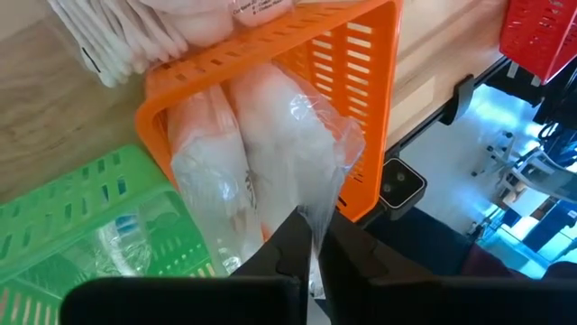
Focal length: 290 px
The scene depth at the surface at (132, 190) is 11.2 cm.
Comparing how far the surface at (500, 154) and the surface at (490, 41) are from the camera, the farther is the surface at (500, 154).
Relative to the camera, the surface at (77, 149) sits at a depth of 13.4 cm.
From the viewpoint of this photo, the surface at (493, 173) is 371.3 cm away.
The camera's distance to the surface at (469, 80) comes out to 31.4 cm.
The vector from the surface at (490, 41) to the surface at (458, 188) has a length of 376.4 cm.
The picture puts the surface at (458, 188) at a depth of 355.3 cm.
